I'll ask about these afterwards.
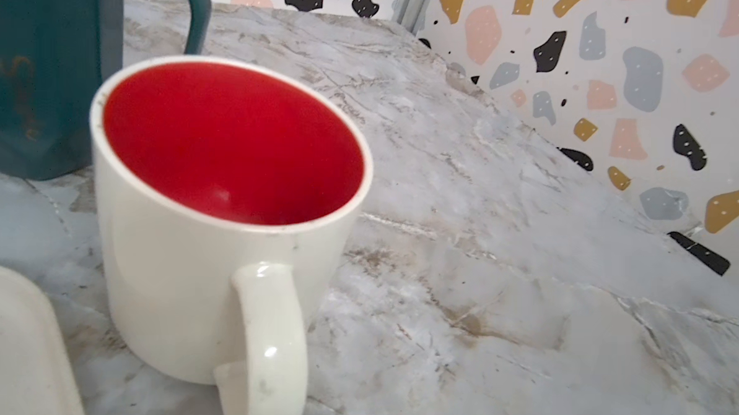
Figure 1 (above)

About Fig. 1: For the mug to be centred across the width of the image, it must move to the right.
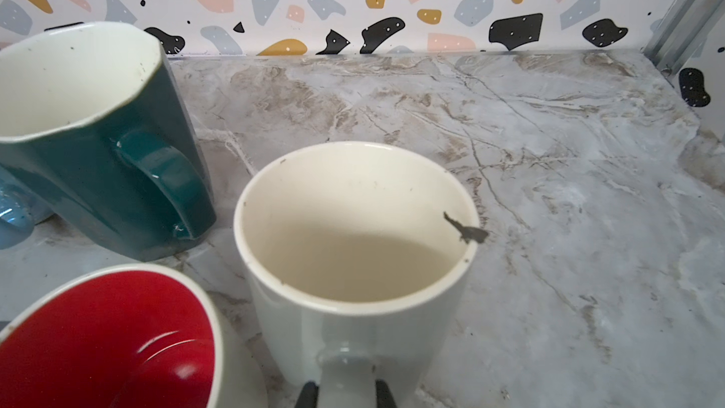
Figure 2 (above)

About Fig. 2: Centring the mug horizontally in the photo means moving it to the right.
